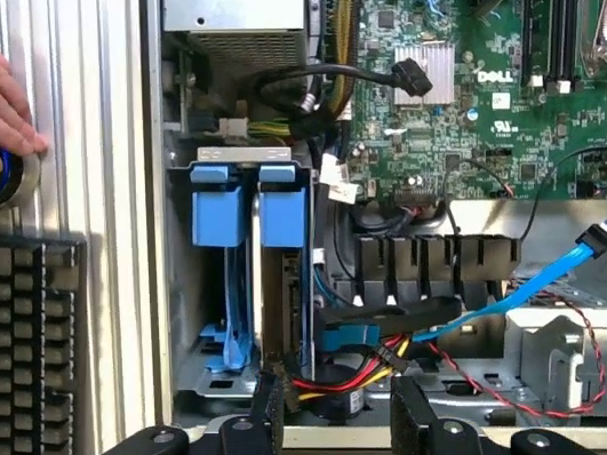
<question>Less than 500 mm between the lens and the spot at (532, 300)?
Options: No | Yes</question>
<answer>Yes</answer>
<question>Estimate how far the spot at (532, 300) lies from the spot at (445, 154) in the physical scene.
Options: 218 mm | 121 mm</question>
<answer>121 mm</answer>
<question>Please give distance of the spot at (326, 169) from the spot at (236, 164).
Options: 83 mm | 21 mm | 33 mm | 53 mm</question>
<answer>83 mm</answer>
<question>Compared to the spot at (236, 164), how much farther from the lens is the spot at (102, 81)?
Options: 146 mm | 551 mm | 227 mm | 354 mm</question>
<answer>146 mm</answer>
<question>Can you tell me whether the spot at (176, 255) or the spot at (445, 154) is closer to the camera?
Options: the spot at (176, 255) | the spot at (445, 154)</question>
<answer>the spot at (176, 255)</answer>
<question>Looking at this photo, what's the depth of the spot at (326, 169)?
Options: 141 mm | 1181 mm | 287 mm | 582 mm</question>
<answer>287 mm</answer>
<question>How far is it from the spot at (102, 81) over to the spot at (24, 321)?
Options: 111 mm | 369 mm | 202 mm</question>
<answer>202 mm</answer>
